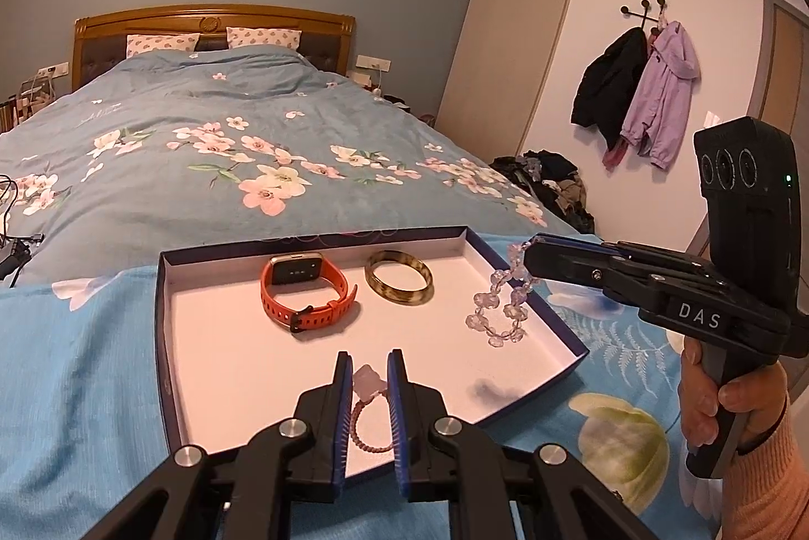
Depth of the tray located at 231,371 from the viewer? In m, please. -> Approx. 0.197 metres.
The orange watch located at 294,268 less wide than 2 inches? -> No.
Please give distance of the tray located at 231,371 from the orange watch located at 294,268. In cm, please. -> Approx. 9.6 centimetres.
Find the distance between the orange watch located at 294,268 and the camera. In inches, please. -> Approx. 10.3 inches.
